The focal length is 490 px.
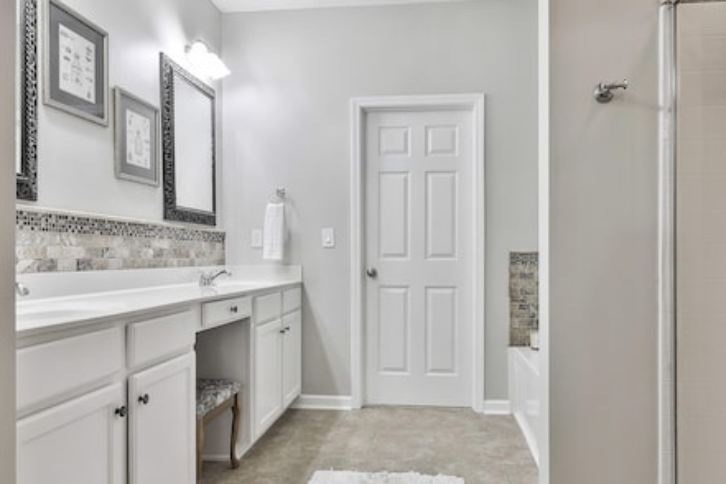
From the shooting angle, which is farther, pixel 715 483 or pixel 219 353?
pixel 219 353

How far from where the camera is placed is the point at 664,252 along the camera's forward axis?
1514mm

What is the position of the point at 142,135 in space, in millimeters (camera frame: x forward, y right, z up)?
(2476, -1076, 517)

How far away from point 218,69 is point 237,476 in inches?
90.9

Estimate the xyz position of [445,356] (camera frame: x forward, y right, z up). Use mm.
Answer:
(3197, 549, -759)

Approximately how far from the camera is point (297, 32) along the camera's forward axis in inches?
130

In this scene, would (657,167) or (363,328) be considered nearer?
(657,167)

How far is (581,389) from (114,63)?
2.36 metres

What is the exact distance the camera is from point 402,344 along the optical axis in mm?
3249

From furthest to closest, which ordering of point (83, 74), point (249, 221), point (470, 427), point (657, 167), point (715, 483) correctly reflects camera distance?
point (249, 221) → point (470, 427) → point (83, 74) → point (657, 167) → point (715, 483)

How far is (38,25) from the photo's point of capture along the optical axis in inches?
73.6

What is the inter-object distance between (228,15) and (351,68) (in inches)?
36.0

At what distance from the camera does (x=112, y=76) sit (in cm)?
229

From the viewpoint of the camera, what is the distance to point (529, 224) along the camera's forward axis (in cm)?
307

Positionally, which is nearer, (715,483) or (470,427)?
(715,483)

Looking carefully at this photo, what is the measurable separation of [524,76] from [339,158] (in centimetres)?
129

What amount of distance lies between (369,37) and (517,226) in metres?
1.56

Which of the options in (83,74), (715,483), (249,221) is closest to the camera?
(715,483)

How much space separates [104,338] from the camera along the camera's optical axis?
1322mm

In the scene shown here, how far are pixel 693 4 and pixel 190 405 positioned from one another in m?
2.09

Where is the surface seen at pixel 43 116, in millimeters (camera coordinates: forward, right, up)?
(1890, -1179, 464)

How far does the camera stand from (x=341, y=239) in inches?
127

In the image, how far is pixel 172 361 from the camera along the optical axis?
1.65m
